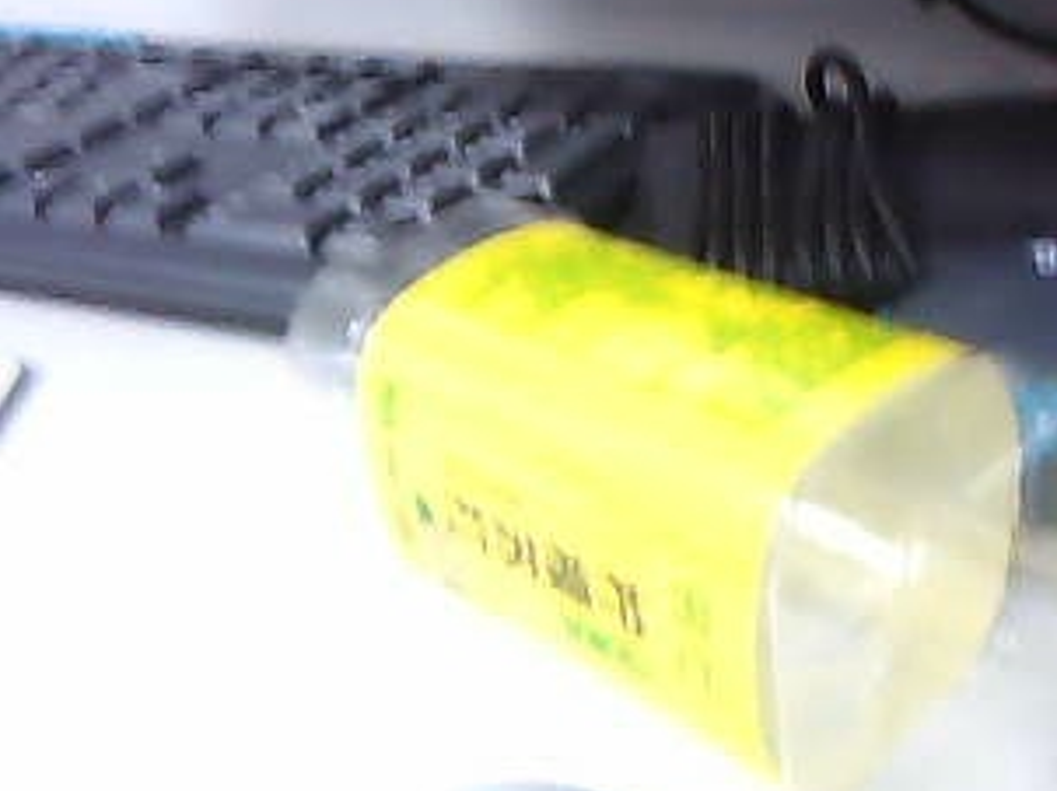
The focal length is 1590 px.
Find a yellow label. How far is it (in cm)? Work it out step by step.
Location: (603, 411)
Edges: (535, 629), (699, 269)
Size in the image = sqrt((699 - 535)^2 + (629 - 269)^2) = 396 px
Actual size ≈ 5.9 cm
Distance from the camera = focal length * actual size / size in the image = 1590 * 5.9 / 396 = 23.7 cm
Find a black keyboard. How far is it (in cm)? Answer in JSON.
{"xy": [75, 166], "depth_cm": 40.1}
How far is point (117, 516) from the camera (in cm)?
30.7
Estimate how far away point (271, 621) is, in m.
0.27
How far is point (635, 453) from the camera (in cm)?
21.1
